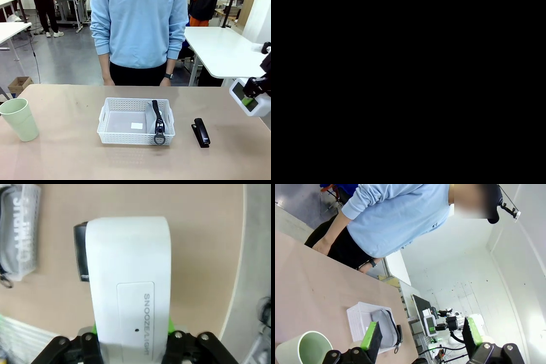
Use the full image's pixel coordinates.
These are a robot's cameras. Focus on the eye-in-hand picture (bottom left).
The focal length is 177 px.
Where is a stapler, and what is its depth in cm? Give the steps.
Location: (80, 254)
Opposite edges: (80, 223), (82, 281)
Size in pixels = sqrt((82 - 80)**2 + (281 - 223)**2) = 58 px
Actual size ~ 11.1 cm
Depth = focal length * actual size / size in pixels = 177 * 11.1 / 58 = 33.9 cm
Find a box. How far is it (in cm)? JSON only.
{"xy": [21, 233], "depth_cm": 30.8}
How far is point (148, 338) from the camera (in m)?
0.117
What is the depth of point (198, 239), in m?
0.323
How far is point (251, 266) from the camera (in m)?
1.111
